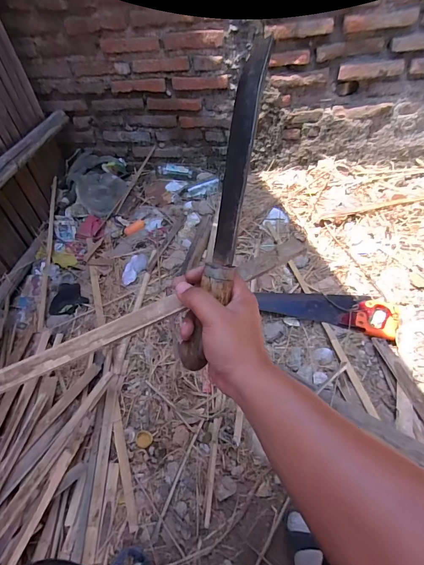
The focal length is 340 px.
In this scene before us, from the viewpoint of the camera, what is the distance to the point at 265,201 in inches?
49.86

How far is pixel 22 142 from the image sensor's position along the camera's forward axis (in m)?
1.147

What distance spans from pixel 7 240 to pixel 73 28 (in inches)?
29.87

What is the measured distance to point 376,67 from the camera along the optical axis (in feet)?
3.831

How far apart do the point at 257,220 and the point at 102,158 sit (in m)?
0.722

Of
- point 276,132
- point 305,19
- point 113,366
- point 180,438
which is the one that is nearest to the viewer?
point 180,438

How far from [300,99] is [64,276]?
3.447ft

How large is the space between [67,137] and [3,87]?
354mm

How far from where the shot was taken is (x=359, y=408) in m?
0.778

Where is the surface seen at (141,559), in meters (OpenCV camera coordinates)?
(-0.139, 0.547, 0.672)

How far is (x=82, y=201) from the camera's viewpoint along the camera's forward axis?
4.281 ft

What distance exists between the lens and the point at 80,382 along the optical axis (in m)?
0.821

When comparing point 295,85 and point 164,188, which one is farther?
point 164,188

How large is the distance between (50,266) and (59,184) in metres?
0.389

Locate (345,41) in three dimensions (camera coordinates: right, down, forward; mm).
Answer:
(435, -788, 1111)

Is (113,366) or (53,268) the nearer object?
(113,366)

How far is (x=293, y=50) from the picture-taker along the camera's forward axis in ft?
3.719

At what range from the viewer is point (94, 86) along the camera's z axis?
128.3 cm

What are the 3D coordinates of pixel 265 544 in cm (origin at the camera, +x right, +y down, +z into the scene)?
(10.5, 51.1, 66.4)

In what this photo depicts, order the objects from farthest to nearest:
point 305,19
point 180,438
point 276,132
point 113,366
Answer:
point 276,132, point 305,19, point 113,366, point 180,438

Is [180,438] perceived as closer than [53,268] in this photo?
Yes

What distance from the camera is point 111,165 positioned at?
145.9cm

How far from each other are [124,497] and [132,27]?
53.90 inches
